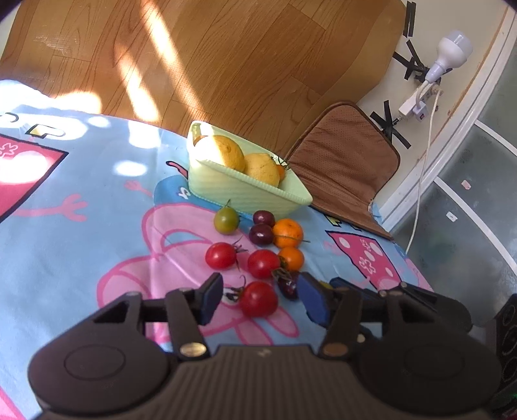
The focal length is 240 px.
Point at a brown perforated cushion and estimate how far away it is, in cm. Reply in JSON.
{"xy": [343, 159], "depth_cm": 57.9}
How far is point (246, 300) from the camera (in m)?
0.176
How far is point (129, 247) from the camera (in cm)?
16.8
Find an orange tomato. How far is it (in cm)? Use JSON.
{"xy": [288, 232], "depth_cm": 27.5}
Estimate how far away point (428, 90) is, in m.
0.462
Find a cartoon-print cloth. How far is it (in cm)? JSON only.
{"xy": [101, 216], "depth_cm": 17.2}
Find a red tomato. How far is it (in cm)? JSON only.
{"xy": [262, 261], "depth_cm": 21.5}
